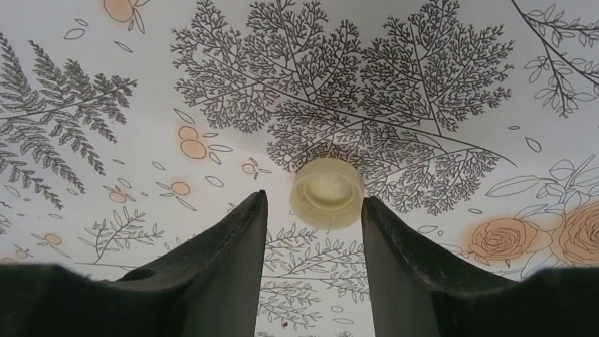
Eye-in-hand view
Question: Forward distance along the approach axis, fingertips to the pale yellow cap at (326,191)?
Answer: 1.1 centimetres

